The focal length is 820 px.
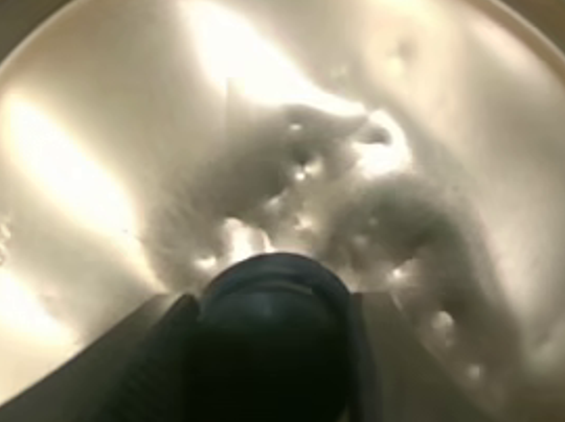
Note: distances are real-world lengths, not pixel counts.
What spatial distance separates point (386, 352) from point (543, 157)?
58 mm

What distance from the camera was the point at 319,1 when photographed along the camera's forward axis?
0.145 meters

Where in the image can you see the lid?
(513,107)

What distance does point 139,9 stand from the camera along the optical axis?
148 millimetres

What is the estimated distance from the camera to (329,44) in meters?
0.145

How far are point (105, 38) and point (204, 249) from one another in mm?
42

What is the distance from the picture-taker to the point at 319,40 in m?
0.145

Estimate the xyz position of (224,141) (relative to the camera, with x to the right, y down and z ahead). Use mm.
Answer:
(-10, -13, 147)

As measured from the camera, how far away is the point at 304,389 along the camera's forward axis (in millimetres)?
123

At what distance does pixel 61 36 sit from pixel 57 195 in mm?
29

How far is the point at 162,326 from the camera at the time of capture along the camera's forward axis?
0.114 meters

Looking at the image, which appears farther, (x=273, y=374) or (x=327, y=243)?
(x=327, y=243)

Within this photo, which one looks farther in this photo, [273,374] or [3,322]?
[3,322]

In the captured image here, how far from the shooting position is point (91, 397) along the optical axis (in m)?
0.091

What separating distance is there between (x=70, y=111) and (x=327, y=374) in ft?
0.221

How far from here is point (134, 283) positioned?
0.489ft

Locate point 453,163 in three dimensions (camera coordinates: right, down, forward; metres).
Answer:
(0.030, -0.008, 0.143)
